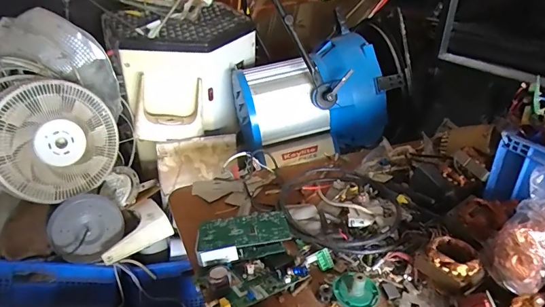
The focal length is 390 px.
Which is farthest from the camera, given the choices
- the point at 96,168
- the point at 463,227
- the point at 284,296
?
the point at 96,168

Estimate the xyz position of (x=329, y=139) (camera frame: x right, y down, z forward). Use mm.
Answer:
(179, -44, 1225)

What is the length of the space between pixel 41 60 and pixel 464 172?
1161 millimetres

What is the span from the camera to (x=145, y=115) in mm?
1177

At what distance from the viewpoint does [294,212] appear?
74.7cm

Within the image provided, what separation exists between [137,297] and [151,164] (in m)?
0.488

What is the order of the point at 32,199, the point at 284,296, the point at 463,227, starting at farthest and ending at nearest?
the point at 32,199, the point at 463,227, the point at 284,296

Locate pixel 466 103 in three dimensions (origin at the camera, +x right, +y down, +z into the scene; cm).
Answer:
(84.8, -21.8, 171.3)

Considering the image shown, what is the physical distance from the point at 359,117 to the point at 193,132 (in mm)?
533

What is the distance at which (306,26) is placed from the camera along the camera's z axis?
264.1cm

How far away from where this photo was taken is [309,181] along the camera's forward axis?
84.5 cm

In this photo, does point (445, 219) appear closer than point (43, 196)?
Yes

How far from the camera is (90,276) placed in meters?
1.094

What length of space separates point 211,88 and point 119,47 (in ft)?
0.988

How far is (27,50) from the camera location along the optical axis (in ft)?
3.722

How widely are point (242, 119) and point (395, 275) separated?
72.7 cm

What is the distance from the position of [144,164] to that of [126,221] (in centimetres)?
30.9

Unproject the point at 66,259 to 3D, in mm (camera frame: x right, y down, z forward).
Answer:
(-563, 288, 1069)

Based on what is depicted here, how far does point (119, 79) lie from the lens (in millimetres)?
1262

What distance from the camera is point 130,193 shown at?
1.191 m

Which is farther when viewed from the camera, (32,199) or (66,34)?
(66,34)

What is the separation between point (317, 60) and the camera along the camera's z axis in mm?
1201
